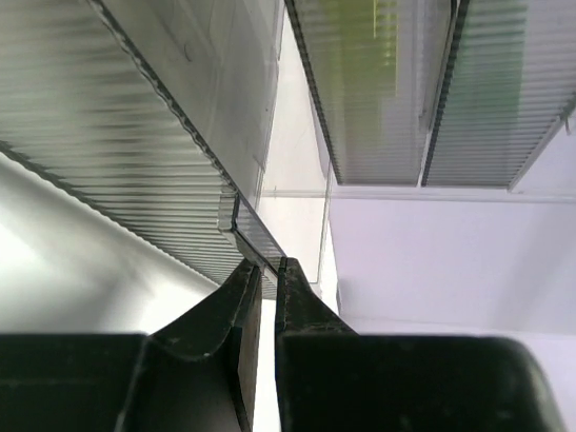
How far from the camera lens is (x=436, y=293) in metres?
0.814

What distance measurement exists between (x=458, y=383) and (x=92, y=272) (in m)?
0.126

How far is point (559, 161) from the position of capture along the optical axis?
0.498 meters

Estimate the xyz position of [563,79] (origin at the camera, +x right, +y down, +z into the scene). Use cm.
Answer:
(10.0, -4.9, 14.9)

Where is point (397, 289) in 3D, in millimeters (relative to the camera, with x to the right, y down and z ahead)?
(219, 146, 825)

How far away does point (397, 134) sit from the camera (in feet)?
0.669

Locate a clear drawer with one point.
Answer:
[246, 238]

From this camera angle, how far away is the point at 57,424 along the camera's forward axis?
2.9 centimetres

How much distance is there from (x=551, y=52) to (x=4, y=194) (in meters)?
0.169

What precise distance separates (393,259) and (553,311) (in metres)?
0.347

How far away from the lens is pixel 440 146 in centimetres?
21.4

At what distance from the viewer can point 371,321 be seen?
37.14 inches

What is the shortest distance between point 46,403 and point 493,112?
190 millimetres

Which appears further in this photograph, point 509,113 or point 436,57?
point 509,113

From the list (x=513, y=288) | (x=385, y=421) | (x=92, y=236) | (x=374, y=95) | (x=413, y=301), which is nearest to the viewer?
(x=385, y=421)

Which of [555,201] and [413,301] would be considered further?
[413,301]

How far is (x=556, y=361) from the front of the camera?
82.1 centimetres

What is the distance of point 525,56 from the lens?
14.0 centimetres
